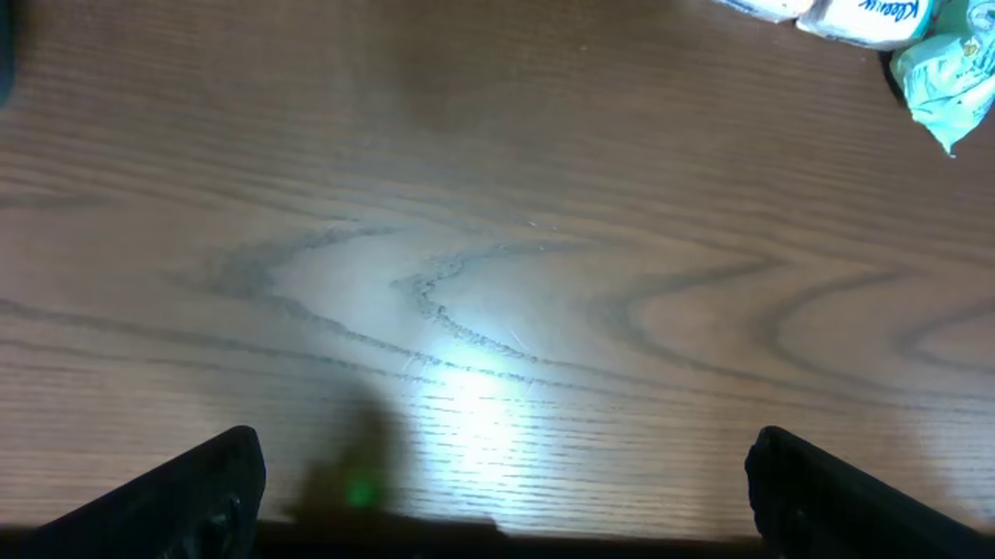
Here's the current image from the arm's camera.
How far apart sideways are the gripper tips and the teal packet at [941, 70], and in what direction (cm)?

right 21.8

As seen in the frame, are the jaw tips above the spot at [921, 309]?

no

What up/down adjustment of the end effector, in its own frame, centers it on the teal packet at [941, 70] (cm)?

up 5.7

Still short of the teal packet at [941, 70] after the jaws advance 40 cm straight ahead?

no

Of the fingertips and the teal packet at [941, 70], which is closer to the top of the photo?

the teal packet at [941, 70]

